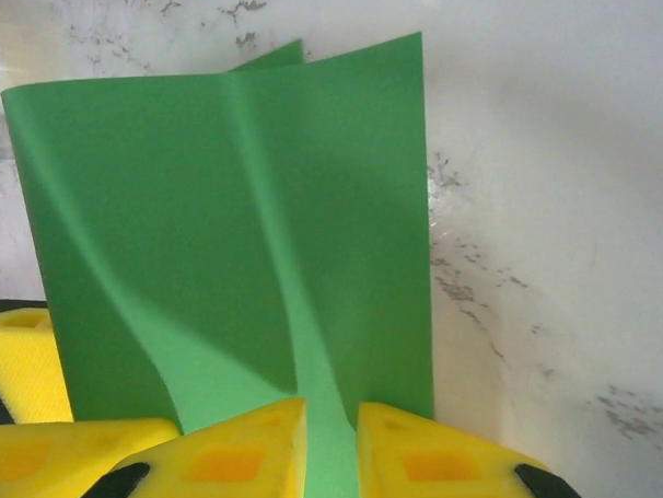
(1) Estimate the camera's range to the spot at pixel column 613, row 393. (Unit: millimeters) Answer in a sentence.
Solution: In camera coordinates, the spot at pixel column 613, row 393 has a depth of 61 millimeters.
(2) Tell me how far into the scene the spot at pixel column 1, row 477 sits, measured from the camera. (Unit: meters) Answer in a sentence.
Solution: Along the camera's viewing axis, the spot at pixel column 1, row 477 is 0.076 meters out.
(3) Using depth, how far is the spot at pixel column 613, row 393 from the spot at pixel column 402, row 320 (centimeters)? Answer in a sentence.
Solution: Going straight from the spot at pixel column 613, row 393 to the spot at pixel column 402, row 320 covers 3.5 centimeters.
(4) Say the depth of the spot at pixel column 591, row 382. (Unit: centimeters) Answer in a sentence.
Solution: Looking through the camera, the spot at pixel column 591, row 382 is about 6.2 centimeters away.
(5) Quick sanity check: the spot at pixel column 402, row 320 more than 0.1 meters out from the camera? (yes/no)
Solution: No
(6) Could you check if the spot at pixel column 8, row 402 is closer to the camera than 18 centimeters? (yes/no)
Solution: Yes
